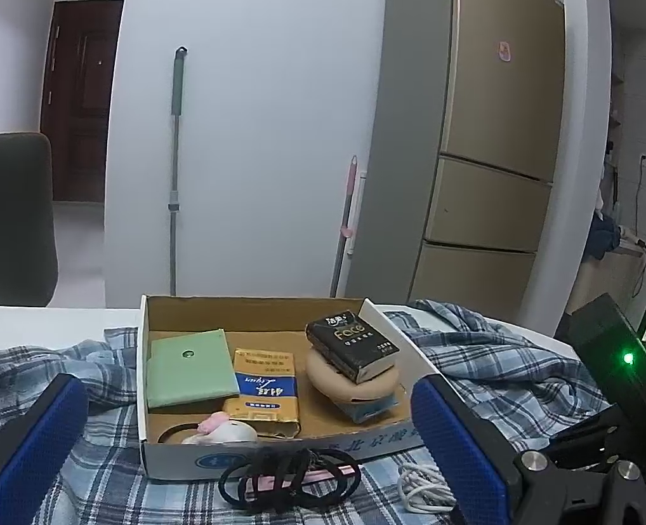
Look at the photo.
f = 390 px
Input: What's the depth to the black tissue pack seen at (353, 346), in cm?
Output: It's about 29.9 cm away.
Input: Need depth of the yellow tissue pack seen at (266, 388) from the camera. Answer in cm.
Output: Close to 29.0 cm.
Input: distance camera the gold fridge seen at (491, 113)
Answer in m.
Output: About 1.017 m from the camera.
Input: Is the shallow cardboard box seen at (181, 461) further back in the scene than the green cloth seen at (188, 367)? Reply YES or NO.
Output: NO.
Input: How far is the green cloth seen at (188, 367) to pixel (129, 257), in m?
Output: 1.176 m
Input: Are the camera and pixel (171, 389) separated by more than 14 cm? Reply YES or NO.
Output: YES.
